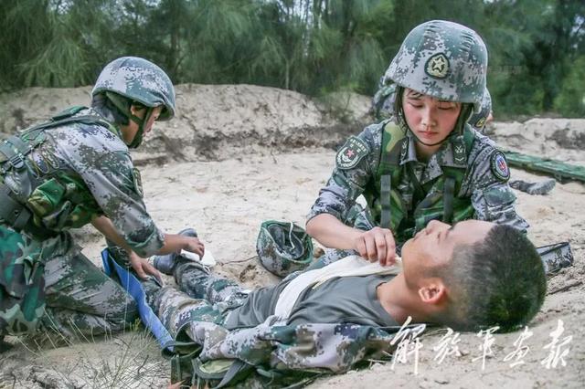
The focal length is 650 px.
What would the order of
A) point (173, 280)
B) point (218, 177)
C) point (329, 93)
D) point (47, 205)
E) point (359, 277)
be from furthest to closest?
point (329, 93)
point (218, 177)
point (173, 280)
point (47, 205)
point (359, 277)

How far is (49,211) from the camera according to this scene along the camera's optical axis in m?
2.79

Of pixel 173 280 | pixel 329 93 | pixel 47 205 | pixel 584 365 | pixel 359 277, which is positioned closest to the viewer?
pixel 584 365

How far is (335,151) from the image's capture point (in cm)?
783

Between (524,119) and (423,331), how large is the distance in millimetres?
8367

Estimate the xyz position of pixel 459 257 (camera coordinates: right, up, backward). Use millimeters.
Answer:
(486, -185, -1893)

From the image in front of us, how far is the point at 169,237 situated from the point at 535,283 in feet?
6.02

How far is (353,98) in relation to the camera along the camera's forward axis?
8422mm

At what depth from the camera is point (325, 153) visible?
7633 millimetres

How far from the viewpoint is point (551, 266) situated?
10.1 ft

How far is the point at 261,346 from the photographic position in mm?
2004

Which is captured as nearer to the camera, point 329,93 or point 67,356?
point 67,356

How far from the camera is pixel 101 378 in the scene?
2.45 meters

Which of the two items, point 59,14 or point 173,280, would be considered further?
point 59,14

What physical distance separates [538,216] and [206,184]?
9.18 feet

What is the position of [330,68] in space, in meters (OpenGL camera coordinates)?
(0.47, 1.56, -8.05)

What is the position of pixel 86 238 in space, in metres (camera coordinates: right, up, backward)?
(-1.37, -0.30, -4.32)

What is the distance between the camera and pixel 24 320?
281cm

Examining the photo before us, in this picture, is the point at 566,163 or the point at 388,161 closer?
the point at 388,161

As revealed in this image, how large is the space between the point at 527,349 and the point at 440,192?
118cm

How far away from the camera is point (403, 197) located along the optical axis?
293cm

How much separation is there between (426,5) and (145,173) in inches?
172

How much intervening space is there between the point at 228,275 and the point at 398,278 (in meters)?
1.88
